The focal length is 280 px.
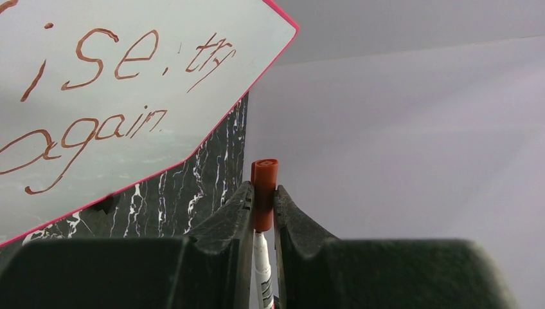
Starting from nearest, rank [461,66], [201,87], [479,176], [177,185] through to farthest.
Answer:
[201,87]
[177,185]
[479,176]
[461,66]

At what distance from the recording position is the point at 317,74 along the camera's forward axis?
2.809 ft

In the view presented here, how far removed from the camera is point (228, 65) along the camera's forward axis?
308 mm

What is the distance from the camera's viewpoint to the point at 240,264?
0.278 feet

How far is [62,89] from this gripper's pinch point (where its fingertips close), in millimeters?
126

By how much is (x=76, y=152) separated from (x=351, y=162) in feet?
2.174

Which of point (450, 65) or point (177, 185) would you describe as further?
point (450, 65)

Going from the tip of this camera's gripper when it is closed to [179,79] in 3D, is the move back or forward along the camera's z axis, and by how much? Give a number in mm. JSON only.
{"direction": "forward", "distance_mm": 99}

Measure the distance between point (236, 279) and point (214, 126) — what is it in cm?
41.0

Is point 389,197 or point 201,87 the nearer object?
point 201,87

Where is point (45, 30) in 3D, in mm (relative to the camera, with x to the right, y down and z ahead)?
(-98, -56, 121)

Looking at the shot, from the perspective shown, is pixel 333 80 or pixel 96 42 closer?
pixel 96 42

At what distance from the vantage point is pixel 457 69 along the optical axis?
0.726 m

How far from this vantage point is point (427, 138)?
0.713m

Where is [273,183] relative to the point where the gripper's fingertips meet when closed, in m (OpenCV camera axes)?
(0.005, -0.005, -0.010)

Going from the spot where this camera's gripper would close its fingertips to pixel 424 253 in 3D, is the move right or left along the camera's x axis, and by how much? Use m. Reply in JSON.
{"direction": "right", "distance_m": 0.021}

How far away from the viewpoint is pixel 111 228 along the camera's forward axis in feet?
1.250

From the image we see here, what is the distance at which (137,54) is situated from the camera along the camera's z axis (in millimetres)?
178

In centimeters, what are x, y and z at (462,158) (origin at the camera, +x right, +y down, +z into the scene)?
(47.9, 0.2, 67.5)

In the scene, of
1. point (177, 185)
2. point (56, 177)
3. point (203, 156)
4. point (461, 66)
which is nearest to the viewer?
point (56, 177)

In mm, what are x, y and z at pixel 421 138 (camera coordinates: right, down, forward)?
(400, -50, 718)

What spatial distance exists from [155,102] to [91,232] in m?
0.219

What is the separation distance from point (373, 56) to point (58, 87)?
0.833 m

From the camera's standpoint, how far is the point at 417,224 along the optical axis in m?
0.673

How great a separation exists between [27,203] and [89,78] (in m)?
0.132

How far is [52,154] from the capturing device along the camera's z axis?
19.4 centimetres

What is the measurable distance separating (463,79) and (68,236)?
893mm
